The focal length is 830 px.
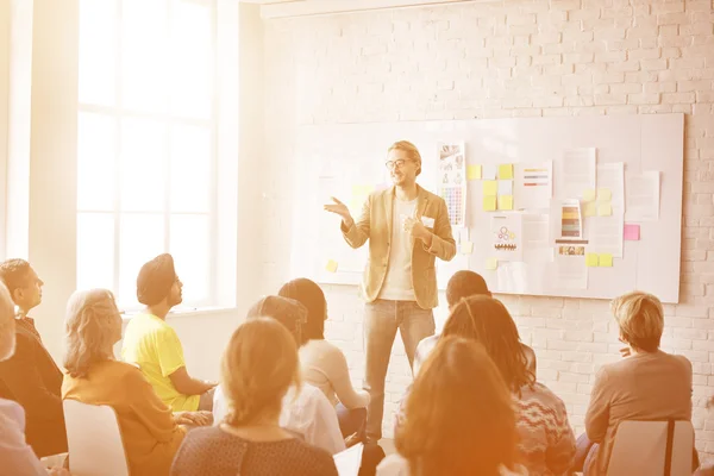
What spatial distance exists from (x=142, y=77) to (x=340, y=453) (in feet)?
13.6

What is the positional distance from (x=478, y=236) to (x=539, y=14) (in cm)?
158

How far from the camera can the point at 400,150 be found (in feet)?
16.5

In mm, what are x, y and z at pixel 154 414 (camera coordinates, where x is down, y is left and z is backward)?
(639, 734, -3016)

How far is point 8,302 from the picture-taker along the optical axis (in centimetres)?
258

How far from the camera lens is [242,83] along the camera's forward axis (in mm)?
6652

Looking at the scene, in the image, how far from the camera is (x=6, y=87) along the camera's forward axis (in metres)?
5.05

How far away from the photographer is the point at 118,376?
2.95 meters

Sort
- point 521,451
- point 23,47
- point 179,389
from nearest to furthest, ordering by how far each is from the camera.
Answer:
point 521,451 → point 179,389 → point 23,47

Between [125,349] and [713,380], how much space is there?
3625 millimetres

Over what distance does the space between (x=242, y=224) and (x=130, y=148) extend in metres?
1.12

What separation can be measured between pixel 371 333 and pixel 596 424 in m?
2.04

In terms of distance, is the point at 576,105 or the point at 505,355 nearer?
the point at 505,355

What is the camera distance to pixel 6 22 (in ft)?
16.6

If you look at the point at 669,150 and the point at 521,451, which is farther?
the point at 669,150

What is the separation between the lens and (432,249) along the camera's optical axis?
193 inches

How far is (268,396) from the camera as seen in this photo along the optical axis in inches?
83.0

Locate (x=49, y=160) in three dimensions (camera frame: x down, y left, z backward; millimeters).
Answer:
(-476, 1879, -5090)

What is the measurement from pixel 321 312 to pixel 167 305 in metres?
0.78

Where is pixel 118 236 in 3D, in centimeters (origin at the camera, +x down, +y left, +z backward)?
(-1, 169, -590)

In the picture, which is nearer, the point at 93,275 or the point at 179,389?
the point at 179,389

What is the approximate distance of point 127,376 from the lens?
296 centimetres

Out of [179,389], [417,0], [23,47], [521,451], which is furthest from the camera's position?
[417,0]
